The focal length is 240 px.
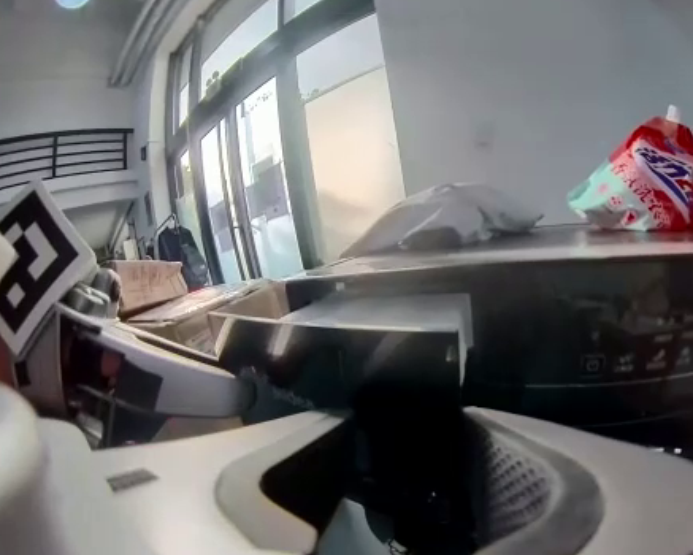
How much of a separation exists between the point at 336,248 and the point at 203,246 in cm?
181.8

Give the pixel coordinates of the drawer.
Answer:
[362, 325]

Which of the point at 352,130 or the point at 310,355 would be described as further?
the point at 352,130

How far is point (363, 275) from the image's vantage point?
7.51 inches

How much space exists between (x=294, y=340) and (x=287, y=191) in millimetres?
1928

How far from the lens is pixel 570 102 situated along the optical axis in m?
0.56

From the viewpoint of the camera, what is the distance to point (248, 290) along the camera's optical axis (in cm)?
65.9

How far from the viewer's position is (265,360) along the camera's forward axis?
0.13 meters

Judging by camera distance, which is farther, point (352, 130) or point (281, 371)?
point (352, 130)

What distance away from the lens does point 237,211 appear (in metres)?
2.30

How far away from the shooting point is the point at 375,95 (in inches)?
53.36

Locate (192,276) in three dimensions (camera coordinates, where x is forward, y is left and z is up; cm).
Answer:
(237.6, 159.4, 2.1)

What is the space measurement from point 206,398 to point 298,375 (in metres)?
0.06

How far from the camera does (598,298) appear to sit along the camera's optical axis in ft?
0.33

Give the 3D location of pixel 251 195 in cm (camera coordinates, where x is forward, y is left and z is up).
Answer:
(217.1, 89.1, 74.5)

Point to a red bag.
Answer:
(650, 179)

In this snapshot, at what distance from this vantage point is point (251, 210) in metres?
2.21

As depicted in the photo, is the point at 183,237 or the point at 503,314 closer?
the point at 503,314

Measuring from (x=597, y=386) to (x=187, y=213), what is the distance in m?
3.73
